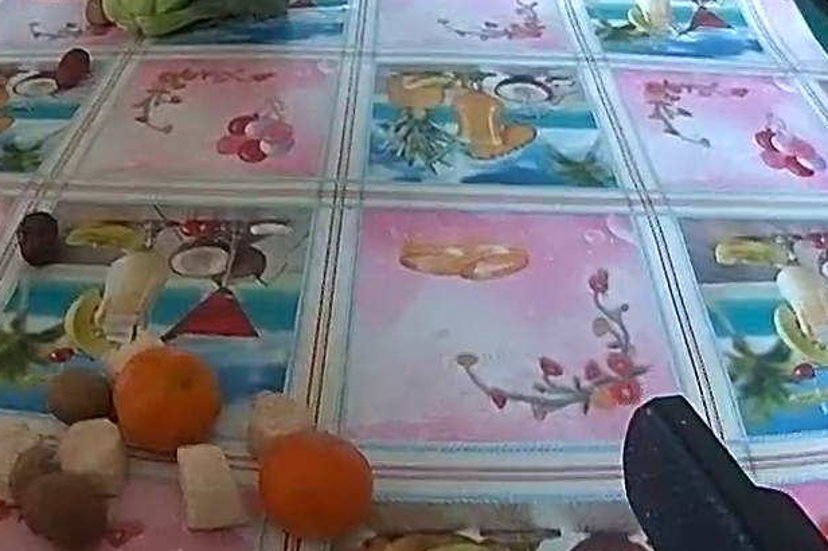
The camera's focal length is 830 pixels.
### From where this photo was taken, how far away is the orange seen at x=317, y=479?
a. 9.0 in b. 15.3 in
a.

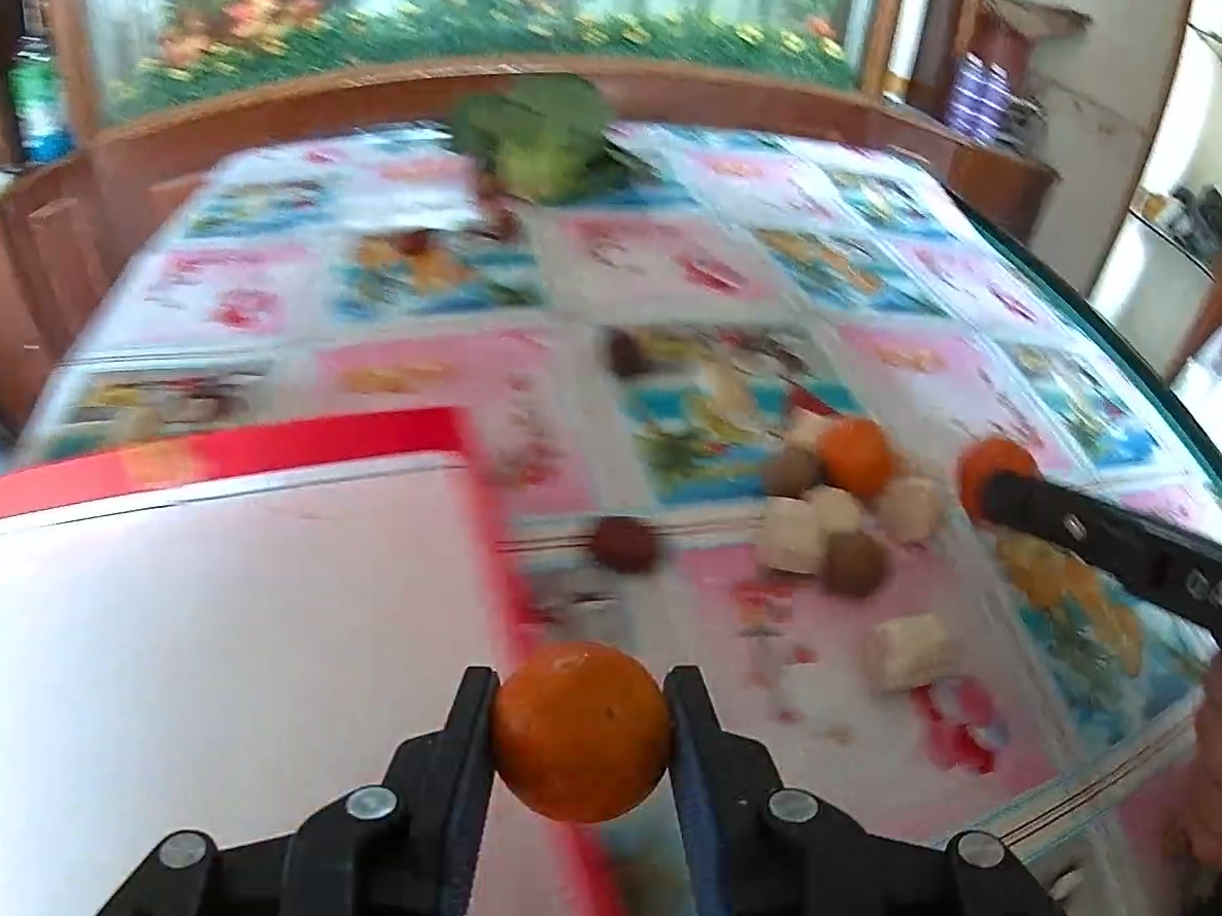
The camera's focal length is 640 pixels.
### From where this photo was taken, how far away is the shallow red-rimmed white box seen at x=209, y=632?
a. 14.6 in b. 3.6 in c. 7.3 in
c.

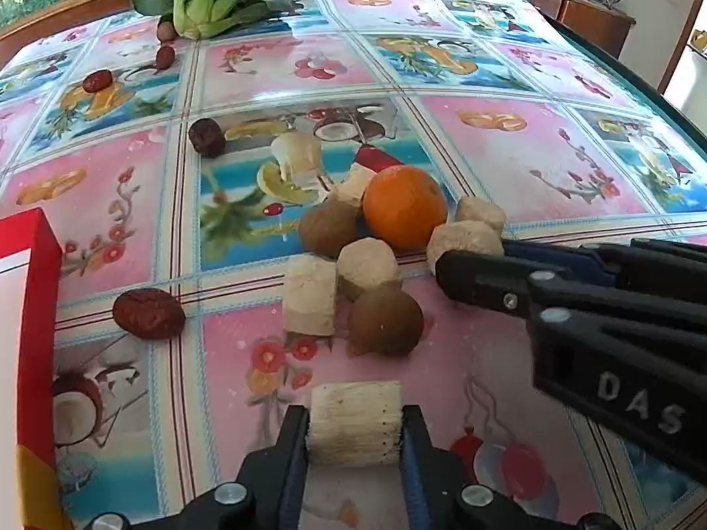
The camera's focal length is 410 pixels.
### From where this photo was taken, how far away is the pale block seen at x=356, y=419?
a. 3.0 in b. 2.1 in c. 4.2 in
c.

